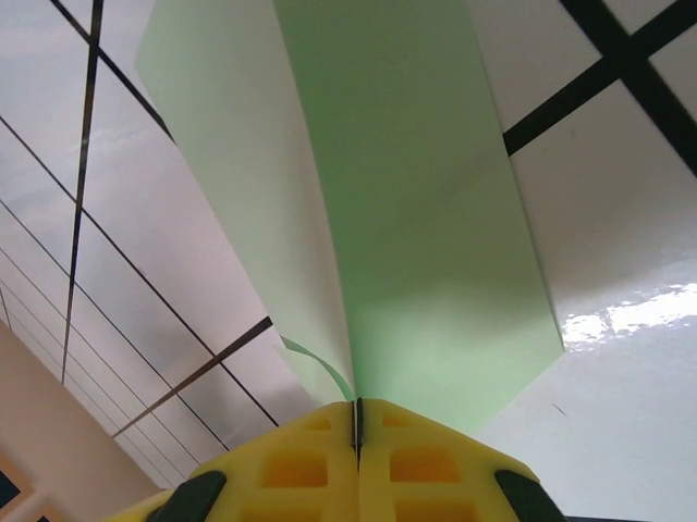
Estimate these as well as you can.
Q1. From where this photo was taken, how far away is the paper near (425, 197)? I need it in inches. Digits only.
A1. 3.6

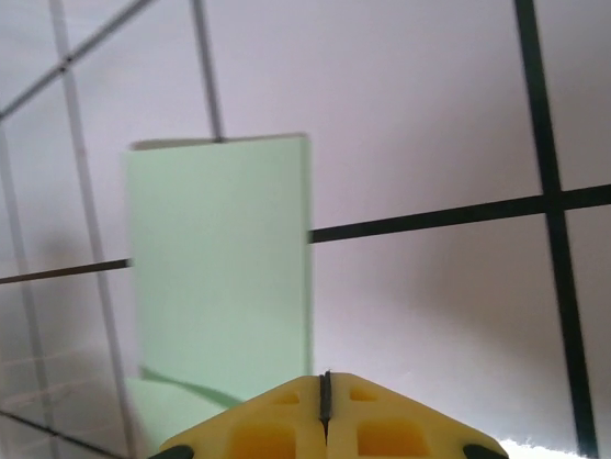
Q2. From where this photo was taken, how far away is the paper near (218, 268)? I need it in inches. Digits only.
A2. 6.3

